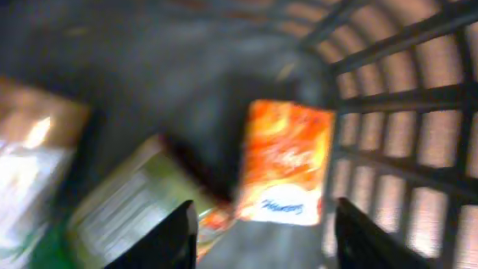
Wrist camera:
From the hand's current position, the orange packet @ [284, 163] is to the right.
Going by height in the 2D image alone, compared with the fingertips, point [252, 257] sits lower.
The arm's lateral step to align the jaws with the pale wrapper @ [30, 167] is 4.7 inches left.
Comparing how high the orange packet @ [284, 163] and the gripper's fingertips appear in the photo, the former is higher.
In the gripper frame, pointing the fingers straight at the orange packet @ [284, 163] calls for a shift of 0.4 inches right and 1.2 inches down.
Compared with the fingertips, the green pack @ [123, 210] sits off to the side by 2.5 inches left.
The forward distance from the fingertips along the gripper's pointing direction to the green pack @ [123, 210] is 0.8 inches.
